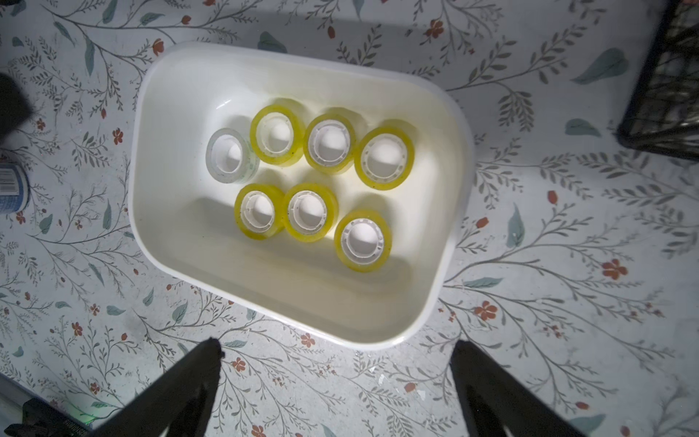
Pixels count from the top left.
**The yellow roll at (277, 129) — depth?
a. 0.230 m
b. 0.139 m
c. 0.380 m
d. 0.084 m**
a

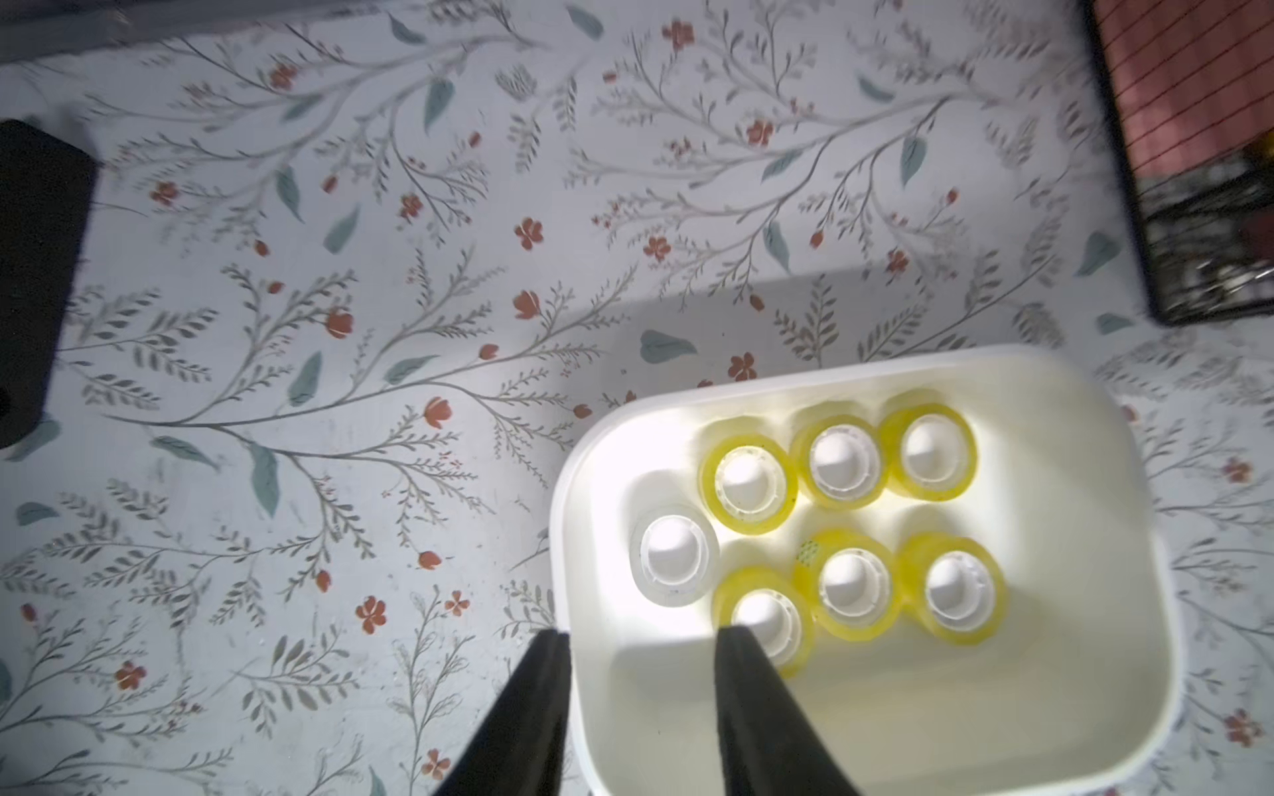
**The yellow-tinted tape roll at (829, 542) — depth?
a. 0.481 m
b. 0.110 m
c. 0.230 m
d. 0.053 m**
c

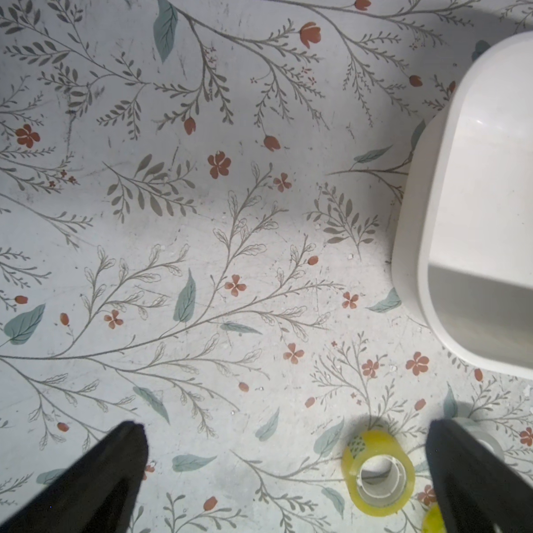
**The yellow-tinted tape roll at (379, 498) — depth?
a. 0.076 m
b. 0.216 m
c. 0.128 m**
b

